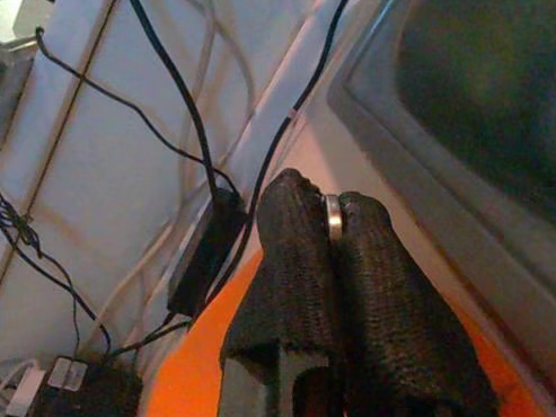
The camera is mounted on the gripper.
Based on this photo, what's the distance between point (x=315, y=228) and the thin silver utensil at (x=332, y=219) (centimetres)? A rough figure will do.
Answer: I get 1 centimetre.
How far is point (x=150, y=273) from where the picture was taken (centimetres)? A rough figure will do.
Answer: The camera is 53 centimetres from point (x=150, y=273).
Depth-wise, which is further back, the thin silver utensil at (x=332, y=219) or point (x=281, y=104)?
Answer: Point (x=281, y=104) sits farther back.
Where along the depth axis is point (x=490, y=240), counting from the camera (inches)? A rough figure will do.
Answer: The camera is 7 inches from point (x=490, y=240).
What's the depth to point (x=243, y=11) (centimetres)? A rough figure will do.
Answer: 41 centimetres, roughly.
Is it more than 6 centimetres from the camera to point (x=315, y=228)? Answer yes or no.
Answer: yes
